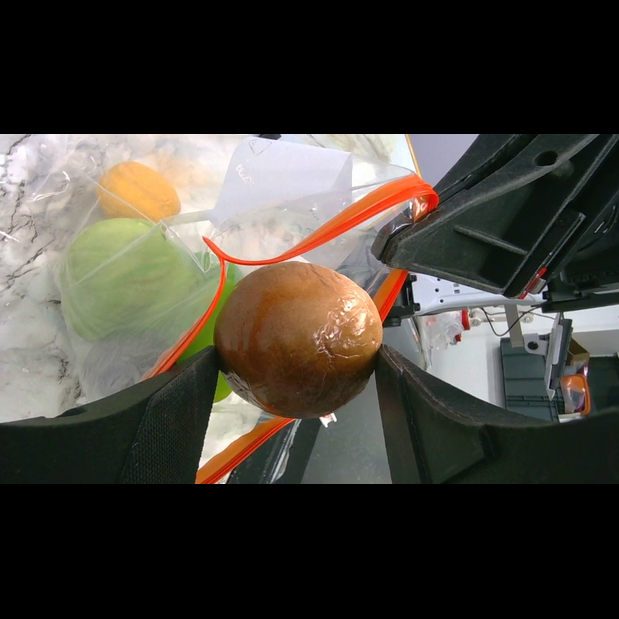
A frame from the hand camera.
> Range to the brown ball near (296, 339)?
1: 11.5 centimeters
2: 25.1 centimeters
1
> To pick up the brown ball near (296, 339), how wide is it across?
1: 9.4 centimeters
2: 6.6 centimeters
2
